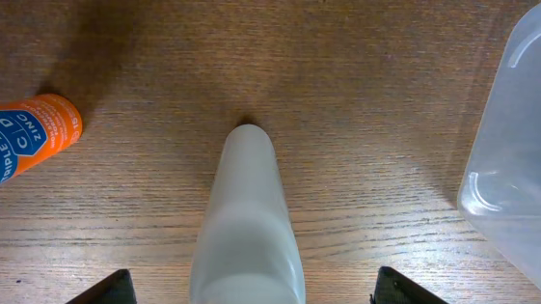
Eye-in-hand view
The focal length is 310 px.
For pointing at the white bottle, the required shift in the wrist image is up.
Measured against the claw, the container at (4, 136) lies left.
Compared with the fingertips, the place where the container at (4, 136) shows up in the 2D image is higher.
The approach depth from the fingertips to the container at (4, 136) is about 37 millimeters.
